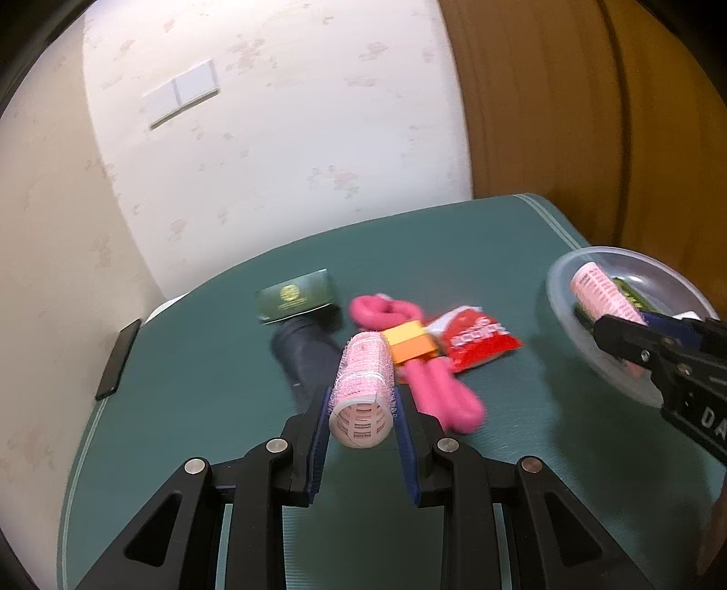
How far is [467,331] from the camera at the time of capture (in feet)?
0.68

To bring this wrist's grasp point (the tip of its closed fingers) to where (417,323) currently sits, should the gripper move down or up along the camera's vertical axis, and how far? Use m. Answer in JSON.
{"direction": "up", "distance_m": 0.031}

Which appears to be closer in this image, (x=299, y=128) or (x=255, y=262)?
(x=255, y=262)

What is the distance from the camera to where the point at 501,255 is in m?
0.29

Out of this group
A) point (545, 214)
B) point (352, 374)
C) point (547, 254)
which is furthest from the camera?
point (545, 214)

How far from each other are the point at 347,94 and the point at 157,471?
0.67 metres

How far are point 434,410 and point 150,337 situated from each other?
413mm

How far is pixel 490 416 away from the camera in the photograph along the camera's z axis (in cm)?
17.4

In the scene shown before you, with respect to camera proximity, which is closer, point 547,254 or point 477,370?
point 477,370

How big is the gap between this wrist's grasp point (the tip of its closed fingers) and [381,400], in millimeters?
32

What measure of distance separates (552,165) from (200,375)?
56.8 centimetres

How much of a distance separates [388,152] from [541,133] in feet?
1.07

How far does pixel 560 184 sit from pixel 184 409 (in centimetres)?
58.8

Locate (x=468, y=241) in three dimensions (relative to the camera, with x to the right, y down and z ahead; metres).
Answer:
(0.122, -0.093, 0.310)

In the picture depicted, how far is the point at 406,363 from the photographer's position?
0.622 ft

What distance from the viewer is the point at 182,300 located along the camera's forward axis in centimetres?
35.2

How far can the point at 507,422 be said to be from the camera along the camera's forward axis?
0.17 m

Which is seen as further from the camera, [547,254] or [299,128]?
[299,128]

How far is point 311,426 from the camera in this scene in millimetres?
88

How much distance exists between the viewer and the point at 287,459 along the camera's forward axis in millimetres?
75

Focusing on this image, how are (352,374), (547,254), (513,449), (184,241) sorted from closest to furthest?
1. (352,374)
2. (513,449)
3. (547,254)
4. (184,241)

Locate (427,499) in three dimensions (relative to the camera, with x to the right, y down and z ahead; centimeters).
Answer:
(1.7, 5.1, 6.5)

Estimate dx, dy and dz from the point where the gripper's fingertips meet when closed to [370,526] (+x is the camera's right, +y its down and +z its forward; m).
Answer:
(0.003, 0.093, 0.007)

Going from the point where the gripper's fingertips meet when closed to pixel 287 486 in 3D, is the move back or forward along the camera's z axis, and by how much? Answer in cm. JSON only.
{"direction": "back", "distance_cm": 6.3}

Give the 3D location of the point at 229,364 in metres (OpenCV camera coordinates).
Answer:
(-0.141, 0.047, 0.261)

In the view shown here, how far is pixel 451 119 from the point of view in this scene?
0.50 metres

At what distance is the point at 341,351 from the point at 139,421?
0.868 feet
